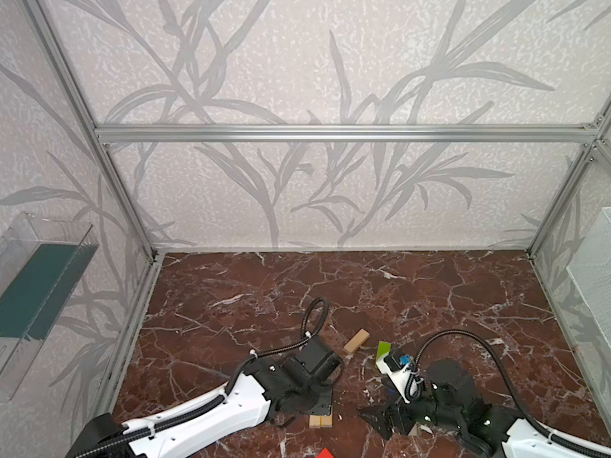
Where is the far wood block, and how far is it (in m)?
(357, 338), 1.027 m
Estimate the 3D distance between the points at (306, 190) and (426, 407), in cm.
67.3
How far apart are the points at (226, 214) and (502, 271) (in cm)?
83.1
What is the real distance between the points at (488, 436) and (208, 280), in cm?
85.2
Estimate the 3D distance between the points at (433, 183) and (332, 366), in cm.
67.8
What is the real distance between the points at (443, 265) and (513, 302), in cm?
21.6
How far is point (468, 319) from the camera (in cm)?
108.6
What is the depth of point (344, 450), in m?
0.859
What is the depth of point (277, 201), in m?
1.150
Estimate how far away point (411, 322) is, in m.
1.076
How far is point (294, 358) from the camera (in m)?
0.645
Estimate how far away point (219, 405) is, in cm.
51.1
